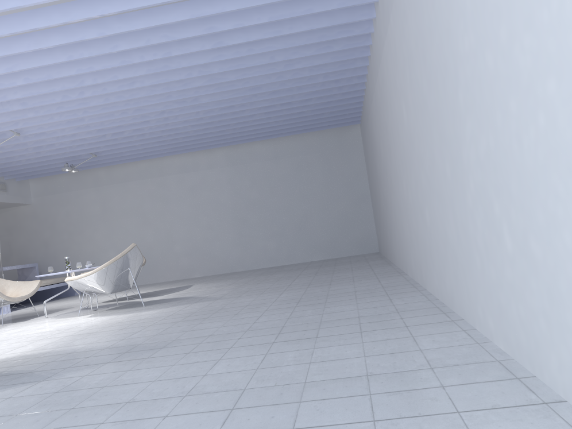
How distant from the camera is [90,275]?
18.9 feet

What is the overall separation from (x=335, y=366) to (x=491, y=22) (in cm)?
148

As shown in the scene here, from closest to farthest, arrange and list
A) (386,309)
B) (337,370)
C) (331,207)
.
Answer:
(337,370), (386,309), (331,207)

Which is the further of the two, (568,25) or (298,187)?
(298,187)

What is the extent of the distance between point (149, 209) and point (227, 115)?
3.65m

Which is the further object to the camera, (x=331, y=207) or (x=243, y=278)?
(x=331, y=207)

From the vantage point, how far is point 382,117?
5435mm

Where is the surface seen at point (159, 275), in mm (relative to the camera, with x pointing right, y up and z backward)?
(-2572, -1242, -10396)

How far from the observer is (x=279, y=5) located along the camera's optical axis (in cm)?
443

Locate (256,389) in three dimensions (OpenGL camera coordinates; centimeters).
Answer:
(-12, -70, -205)

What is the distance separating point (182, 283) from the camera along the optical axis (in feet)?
29.3

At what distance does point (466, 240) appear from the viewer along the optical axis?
8.02 feet

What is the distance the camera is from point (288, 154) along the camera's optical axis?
1014 cm

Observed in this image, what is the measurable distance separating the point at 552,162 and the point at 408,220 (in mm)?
3243

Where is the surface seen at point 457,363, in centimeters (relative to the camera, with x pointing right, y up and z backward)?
(68, -59, -201)

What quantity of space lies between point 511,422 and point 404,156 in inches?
118

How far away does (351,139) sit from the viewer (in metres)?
10.00

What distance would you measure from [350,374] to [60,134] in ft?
21.3

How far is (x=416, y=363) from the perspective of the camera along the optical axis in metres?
2.09

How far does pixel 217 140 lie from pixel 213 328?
6237mm

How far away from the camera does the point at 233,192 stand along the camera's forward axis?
10.3 m

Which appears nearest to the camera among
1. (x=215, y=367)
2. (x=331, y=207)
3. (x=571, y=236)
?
(x=571, y=236)

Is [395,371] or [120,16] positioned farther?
[120,16]
